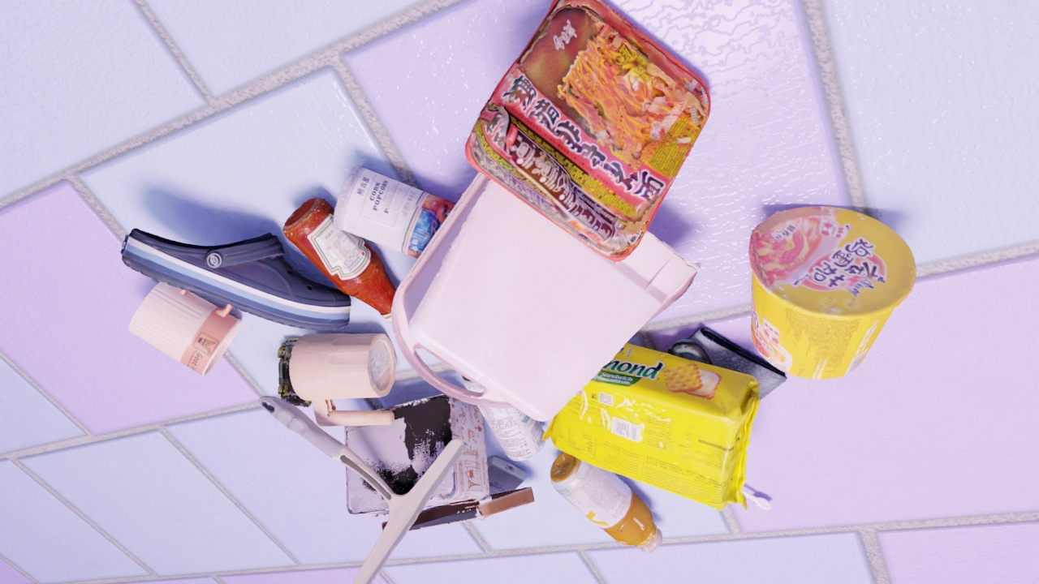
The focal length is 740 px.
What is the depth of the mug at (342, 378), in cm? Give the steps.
Edges: (289, 378), (395, 378)
Actual size ≈ 13.1 cm
Size in the image = 395 − 289 = 106 px
Distance from the camera = focal length × actual size / size in the image = 740 × 13.1 / 106 = 91.5 cm
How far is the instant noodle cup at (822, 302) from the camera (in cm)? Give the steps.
Edges: (827, 205), (827, 379)
Actual size ≈ 15.9 cm
Size in the image = 379 − 205 = 174 px
Distance from the camera = focal length × actual size / size in the image = 740 × 15.9 / 174 = 67.6 cm
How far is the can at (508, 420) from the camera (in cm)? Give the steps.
Edges: (463, 382), (544, 433)
Actual size ≈ 11.8 cm
Size in the image = √((544 − 463)² + (433 − 382)²) = 96 px
Distance from the camera = focal length × actual size / size in the image = 740 × 11.8 / 96 = 91.0 cm
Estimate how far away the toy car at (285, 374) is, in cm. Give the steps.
Edges: (287, 338), (300, 406)
Actual size ≈ 9.2 cm
Size in the image = √((300 − 287)² + (406 − 338)²) = 69 px
Distance from the camera = focal length × actual size / size in the image = 740 × 9.2 / 69 = 98.7 cm
